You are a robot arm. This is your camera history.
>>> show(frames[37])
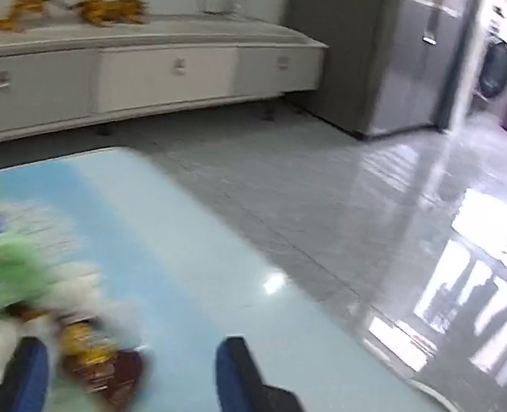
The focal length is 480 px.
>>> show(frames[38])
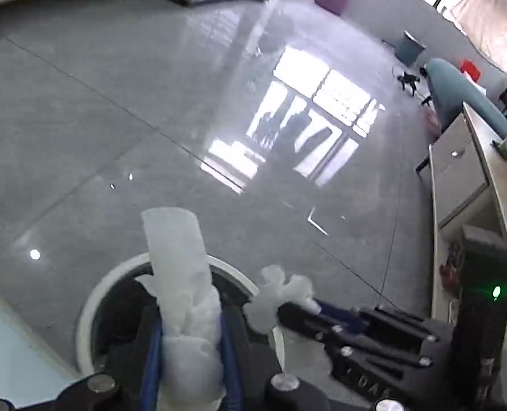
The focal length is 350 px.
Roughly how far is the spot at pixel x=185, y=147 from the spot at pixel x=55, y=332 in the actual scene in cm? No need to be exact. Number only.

62

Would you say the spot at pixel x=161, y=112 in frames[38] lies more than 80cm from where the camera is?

yes

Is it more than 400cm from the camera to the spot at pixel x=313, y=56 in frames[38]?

no

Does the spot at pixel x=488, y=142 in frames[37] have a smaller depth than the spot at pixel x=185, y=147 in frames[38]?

no

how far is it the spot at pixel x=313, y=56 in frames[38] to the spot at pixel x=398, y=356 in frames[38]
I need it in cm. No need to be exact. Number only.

202

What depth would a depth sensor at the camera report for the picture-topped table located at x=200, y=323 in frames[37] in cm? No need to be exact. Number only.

35

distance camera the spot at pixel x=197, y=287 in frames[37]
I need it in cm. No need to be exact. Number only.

38

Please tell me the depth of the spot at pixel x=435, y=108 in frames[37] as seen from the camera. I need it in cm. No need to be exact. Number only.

268

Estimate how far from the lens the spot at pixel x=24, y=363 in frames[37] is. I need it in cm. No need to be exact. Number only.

9

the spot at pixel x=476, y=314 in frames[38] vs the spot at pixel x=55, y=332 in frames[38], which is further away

spot at pixel x=55, y=332 in frames[38]

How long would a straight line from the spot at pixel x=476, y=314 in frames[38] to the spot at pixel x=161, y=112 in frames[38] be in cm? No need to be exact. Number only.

102

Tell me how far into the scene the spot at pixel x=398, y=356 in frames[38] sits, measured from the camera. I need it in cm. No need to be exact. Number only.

18

